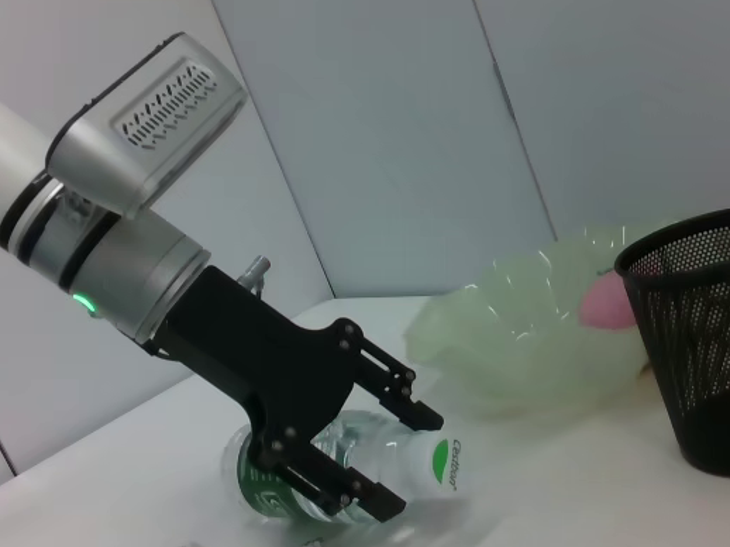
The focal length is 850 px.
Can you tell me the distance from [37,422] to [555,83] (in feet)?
1.942

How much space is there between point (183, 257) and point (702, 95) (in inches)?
13.99

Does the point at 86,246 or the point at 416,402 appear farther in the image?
the point at 416,402

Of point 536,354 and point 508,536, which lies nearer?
point 508,536

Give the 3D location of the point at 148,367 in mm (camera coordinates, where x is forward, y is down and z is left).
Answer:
(921, 100, 231)

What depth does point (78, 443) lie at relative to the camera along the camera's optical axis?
34.14 inches

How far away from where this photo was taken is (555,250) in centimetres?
66.8

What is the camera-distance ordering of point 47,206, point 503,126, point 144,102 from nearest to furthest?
point 144,102 → point 47,206 → point 503,126

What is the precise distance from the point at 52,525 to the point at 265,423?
1.219ft

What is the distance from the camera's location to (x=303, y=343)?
40.5 cm

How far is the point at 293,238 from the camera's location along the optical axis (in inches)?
40.32

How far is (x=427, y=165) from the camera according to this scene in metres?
0.797

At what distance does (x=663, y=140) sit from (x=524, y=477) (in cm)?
26.2

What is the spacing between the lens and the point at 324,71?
0.856 meters

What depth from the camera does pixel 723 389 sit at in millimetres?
384

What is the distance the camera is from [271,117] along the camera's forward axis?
0.978 metres

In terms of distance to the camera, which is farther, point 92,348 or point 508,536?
point 92,348

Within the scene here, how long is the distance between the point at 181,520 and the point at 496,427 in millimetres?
227

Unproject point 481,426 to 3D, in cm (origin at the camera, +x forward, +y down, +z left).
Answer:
(55.0, 9.9, -7.5)

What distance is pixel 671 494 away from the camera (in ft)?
1.329

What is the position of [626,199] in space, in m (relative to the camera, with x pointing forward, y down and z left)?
(0.635, -0.055, -0.195)

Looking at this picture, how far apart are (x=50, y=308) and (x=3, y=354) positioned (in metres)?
0.061

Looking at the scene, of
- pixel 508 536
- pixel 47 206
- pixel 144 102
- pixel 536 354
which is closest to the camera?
pixel 144 102
